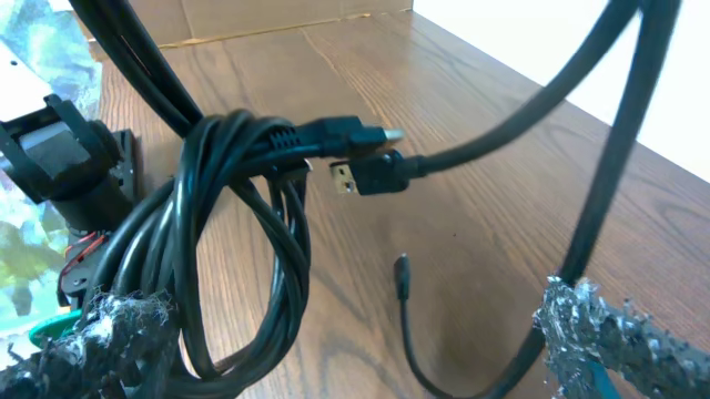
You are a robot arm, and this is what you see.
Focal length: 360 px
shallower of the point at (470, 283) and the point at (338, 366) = The point at (338, 366).
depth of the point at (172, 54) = 0.824 m.
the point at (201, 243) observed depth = 0.439 m.
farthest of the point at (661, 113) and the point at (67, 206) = The point at (661, 113).
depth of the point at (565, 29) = 0.642 m.
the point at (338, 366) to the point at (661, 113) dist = 0.597 m.
